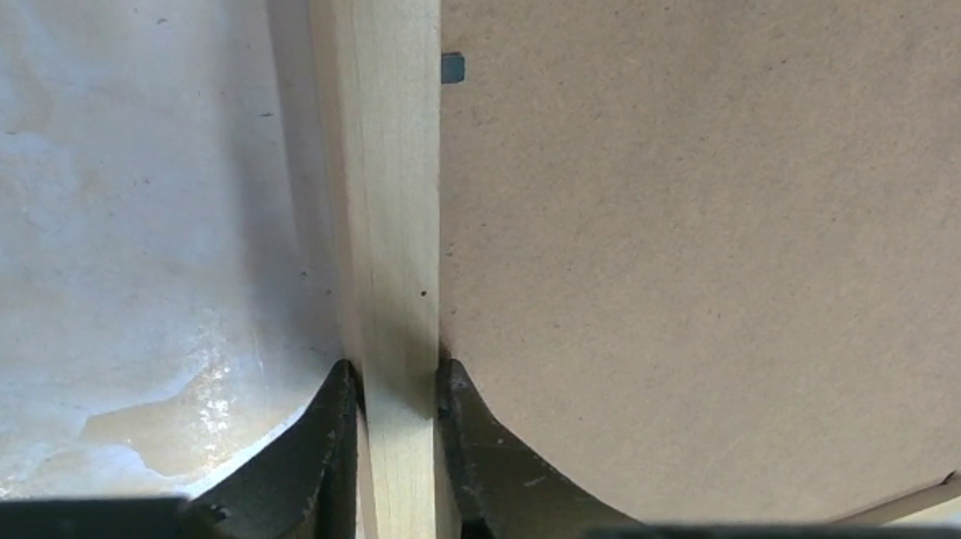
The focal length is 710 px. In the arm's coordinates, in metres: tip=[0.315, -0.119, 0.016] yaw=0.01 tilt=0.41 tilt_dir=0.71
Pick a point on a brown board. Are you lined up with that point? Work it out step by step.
Brown board: pixel (761, 148)
Spot straight below the gripper: (398, 378)
Gap right in the picture ≈ 0.078 m
Gap up in the picture ≈ 0.041 m
Picture right, in the arm's axes = (cos(yaw), sin(yaw)) = (cos(0.01), sin(0.01)) = (1.000, 0.010)
Picture up, in the arm's axes = (-sin(yaw), cos(yaw)) = (-0.010, 1.000)
Move = gap right × picture right + gap up × picture up = 0.078 × (1.000, 0.010) + 0.041 × (-0.010, 1.000) = (0.078, 0.042) m
Goal = tip + move = (0.315, -0.119) + (0.078, 0.042) = (0.393, -0.077) m
Distance to move = √(0.078² + 0.042²) = 0.089 m
Lined up (within 0.02 m)? 0.089 ≥ 0.02, so no
